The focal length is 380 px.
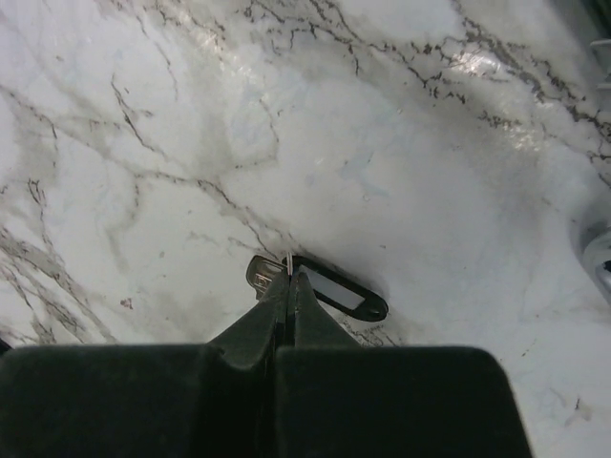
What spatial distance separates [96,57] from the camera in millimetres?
140

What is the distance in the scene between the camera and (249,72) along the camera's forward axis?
130 millimetres

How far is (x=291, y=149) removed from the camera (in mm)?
139

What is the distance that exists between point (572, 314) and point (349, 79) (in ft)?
0.399

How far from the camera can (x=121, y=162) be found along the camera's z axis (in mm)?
158

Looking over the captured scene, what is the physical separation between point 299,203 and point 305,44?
0.186 ft

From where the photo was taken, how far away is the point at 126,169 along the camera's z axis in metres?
0.159

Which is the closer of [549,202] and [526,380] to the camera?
[549,202]

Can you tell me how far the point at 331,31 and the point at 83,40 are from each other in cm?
9.3

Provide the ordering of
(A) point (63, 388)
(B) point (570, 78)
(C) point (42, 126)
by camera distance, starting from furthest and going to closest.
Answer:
(C) point (42, 126), (B) point (570, 78), (A) point (63, 388)

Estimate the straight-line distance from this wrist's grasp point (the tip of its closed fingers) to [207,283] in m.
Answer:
0.050

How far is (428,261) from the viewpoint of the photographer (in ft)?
0.480

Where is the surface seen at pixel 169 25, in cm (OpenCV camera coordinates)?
(-4.8, -7.1, 12.9)

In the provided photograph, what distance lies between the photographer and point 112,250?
18.2 centimetres

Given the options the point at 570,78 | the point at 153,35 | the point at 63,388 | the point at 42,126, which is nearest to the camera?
the point at 63,388

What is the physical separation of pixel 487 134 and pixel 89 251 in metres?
0.184

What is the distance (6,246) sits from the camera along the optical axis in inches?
7.79

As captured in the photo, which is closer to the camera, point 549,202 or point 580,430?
point 549,202

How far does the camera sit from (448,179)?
0.429ft

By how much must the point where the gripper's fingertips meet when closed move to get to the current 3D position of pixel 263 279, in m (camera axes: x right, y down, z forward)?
(-0.013, 0.002, 0.017)

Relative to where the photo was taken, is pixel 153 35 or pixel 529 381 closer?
pixel 153 35

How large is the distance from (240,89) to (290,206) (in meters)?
0.047

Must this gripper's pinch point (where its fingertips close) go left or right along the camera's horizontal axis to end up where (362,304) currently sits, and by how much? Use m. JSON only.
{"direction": "right", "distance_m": 0.029}

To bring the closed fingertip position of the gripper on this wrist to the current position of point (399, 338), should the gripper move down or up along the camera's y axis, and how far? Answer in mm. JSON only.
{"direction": "down", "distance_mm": 28}

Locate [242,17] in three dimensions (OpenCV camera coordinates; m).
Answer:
(-0.022, -0.070, 0.122)

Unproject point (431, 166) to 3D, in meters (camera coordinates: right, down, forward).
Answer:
(0.043, -0.022, 0.130)

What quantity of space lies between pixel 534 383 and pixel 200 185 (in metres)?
0.166
